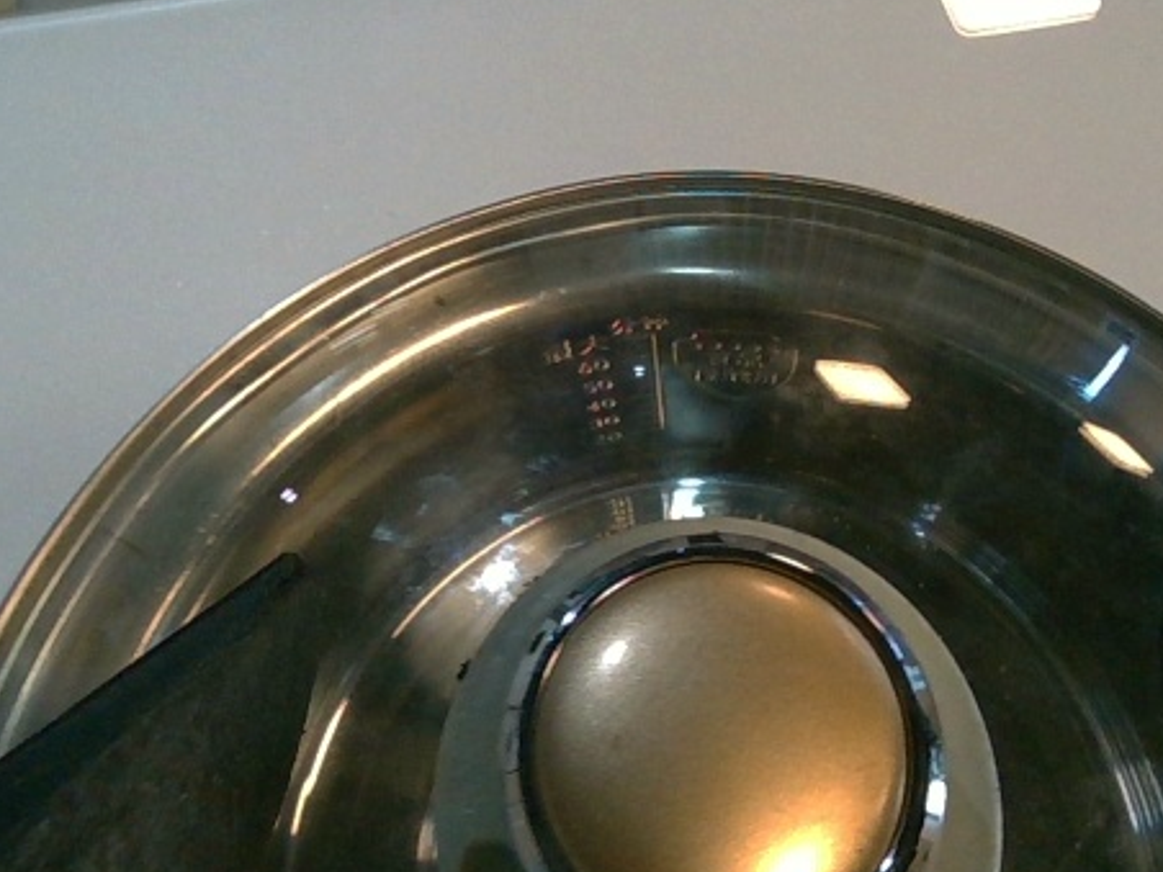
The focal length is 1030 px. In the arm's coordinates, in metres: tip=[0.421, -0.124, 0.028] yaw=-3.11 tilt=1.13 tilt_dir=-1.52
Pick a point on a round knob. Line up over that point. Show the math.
Round knob: pixel (716, 749)
Going straight down, the gripper lands at: (728, 641)
Offset right in the picture ~ -0.001 m
Offset up in the picture ~ -0.011 m
Picture right, in the arm's axes = (cos(yaw), sin(yaw)) = (cos(-3.11), sin(-3.11)) = (-1.000, -0.032)
Picture up, in the arm's axes = (-sin(yaw), cos(yaw)) = (0.032, -1.000)
Move = offset right * picture right + offset up * picture up = -0.001 * (-1.000, -0.032) + (-0.011) * (0.032, -1.000) = (0.001, 0.011) m
Goal = tip + move = (0.421, -0.124) + (0.001, 0.011) = (0.422, -0.113) m
Distance to move = sqrt(0.001**2 + 0.011**2) = 0.011 m
Lined up to begin with (within 0.02 m)? 0.011 < 0.02, so yes
